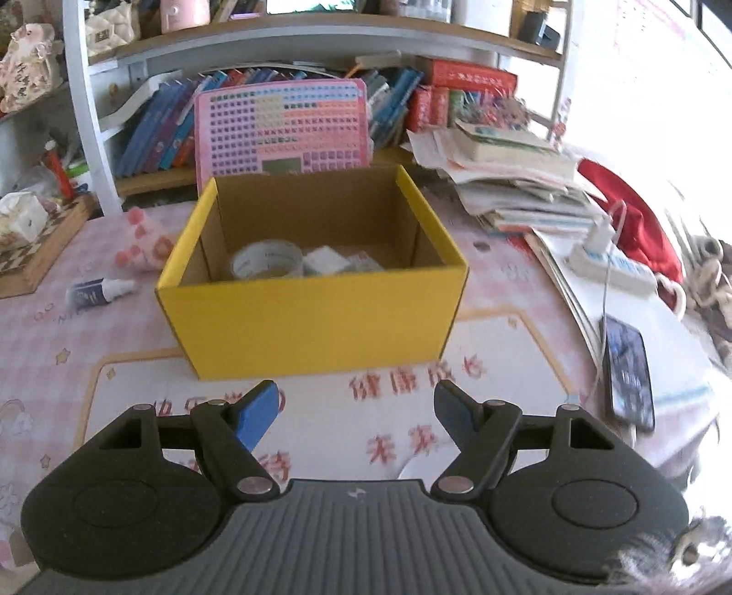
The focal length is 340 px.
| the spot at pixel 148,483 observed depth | 2 in |
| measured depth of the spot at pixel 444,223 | 21 in |
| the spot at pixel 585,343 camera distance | 14 in |
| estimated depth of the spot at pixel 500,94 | 24 in |
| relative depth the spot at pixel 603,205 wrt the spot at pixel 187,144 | -3 in |
